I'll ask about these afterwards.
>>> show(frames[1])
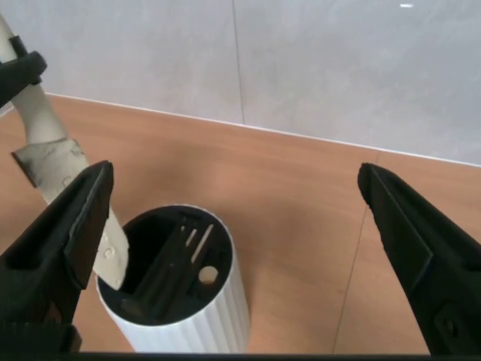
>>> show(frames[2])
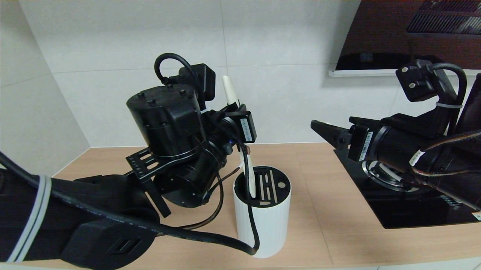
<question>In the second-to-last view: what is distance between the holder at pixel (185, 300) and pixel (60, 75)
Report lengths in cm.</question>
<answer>97.8 cm</answer>
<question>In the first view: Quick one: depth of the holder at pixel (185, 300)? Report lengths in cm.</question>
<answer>31.6 cm</answer>
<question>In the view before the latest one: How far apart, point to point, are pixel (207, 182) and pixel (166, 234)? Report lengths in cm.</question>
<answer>35.7 cm</answer>
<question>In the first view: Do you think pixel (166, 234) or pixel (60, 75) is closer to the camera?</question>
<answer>Pixel (166, 234)</answer>
